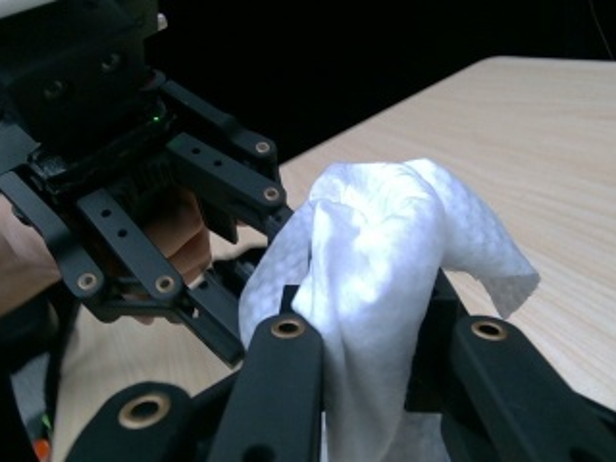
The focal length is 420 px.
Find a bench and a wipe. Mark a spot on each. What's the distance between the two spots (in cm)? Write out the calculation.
Bench: pixel (607, 174), depth ~ 29.7 cm
Wipe: pixel (376, 251), depth ~ 7.6 cm
Difference across the image ~ 20.0 cm
Depth difference = 29.7 - 7.6 = 22.1 cm
Total distance = sqrt(difference across the image**2 + depth difference**2) = sqrt(20.0**2 + 22.1**2) = 29.8 cm
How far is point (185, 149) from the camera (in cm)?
15.0
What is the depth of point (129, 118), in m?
0.146
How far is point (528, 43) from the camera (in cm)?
123.2
